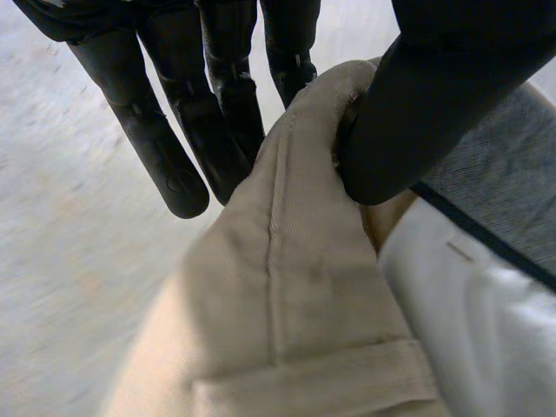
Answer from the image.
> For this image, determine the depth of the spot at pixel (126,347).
Approximately 50 centimeters.
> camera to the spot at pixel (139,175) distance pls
Approximately 58 centimeters.
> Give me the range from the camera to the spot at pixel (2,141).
Approximately 59 centimeters.
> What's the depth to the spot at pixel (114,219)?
Approximately 56 centimeters.
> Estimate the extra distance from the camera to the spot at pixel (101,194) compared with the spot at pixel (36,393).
Approximately 10 centimeters.
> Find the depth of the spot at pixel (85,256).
Approximately 54 centimeters.
